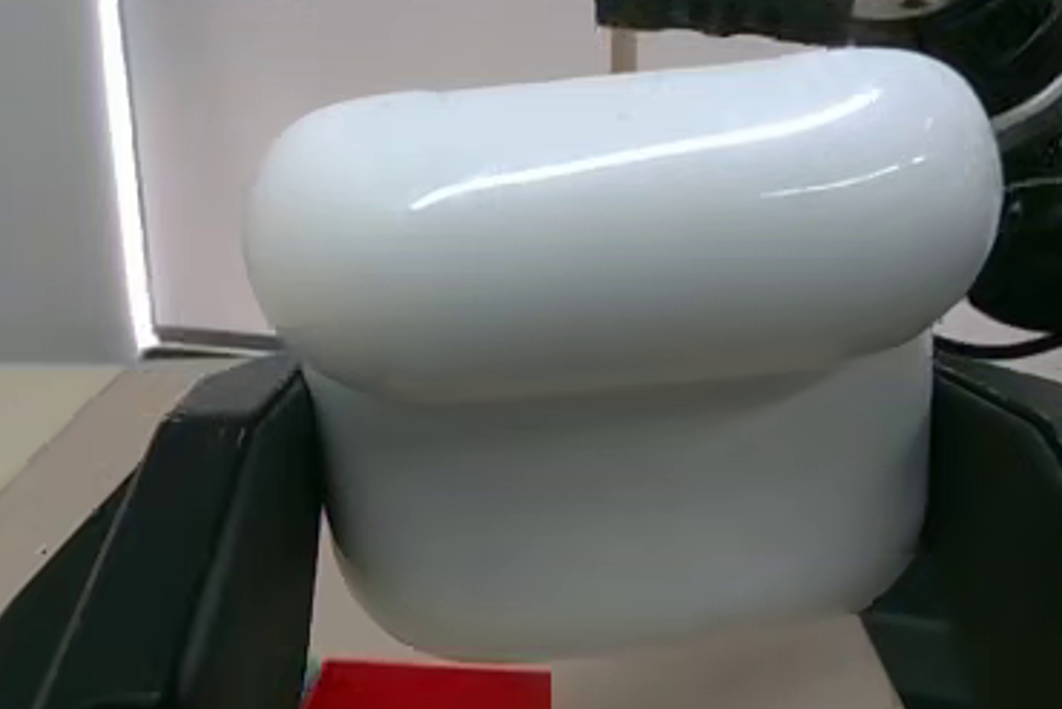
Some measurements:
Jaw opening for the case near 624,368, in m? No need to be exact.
0.05 meters
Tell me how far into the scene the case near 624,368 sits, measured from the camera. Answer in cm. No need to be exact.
8 centimeters
